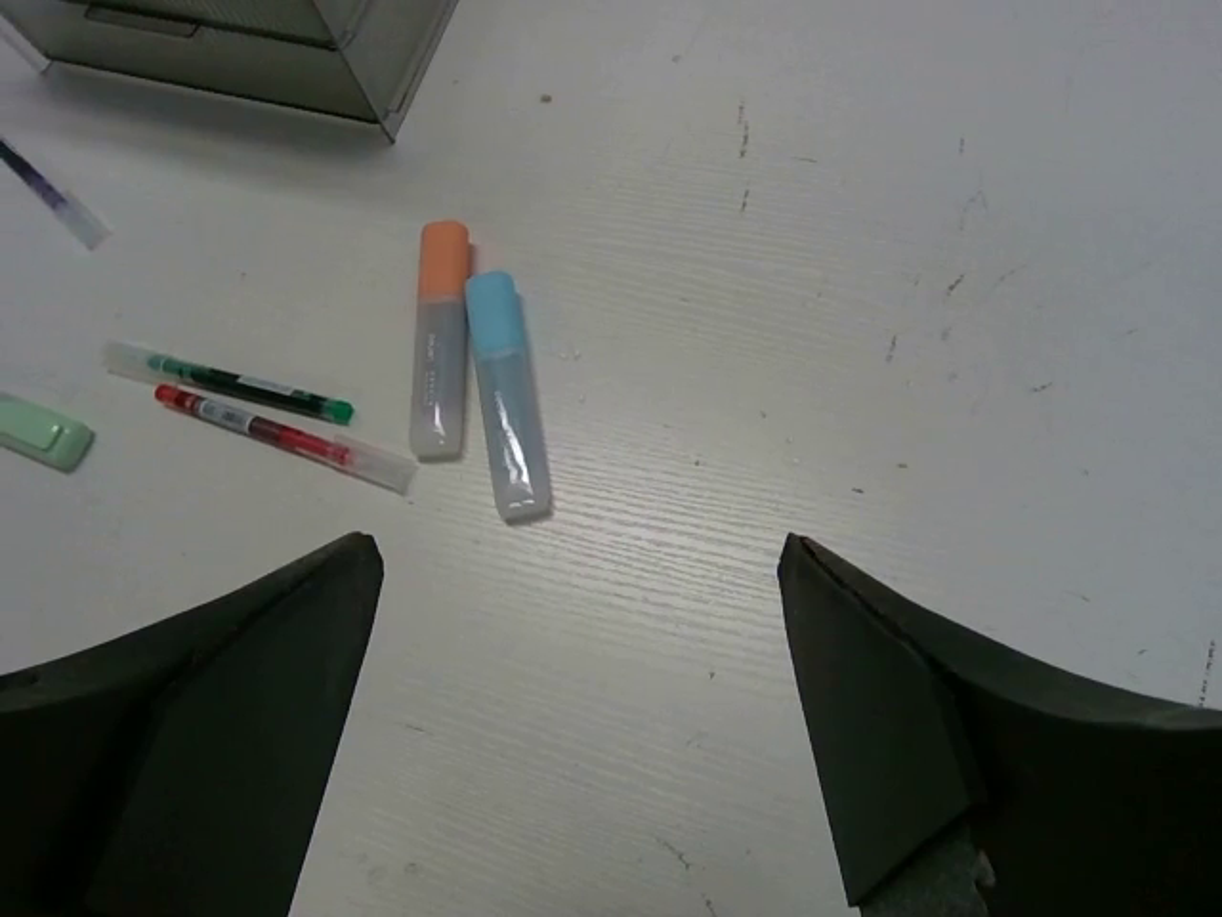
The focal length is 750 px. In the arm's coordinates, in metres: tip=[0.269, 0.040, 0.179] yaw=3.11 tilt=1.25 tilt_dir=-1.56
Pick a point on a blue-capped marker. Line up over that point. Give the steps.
Blue-capped marker: at (506, 392)
Where the gripper would land: (647, 654)
Gap right in the picture ~ -0.062 m
Gap up in the picture ~ 0.112 m
Picture right, in the arm's axes = (cos(yaw), sin(yaw)) = (cos(3.11), sin(3.11)) = (-1.000, 0.032)
Picture up, in the arm's axes = (-sin(yaw), cos(yaw)) = (-0.032, -1.000)
Move = gap right * picture right + gap up * picture up = -0.062 * (-1.000, 0.032) + 0.112 * (-0.032, -1.000) = (0.058, -0.114) m
Goal = tip + move = (0.269, 0.040) + (0.058, -0.114) = (0.327, -0.074) m
Distance to move = sqrt(0.058**2 + (-0.114)**2) = 0.128 m
Already lined up (within 0.02 m)? 0.128 >= 0.02, so no
